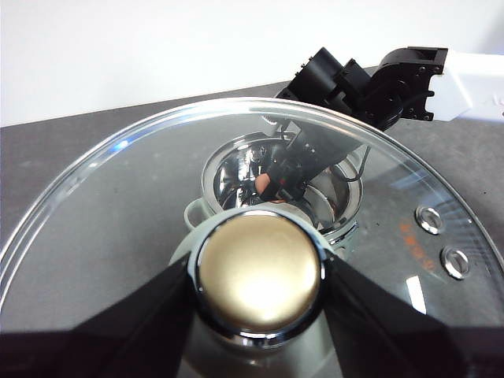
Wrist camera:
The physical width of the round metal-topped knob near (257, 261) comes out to 3.6 cm.
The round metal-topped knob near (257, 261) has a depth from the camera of 10.3 cm.
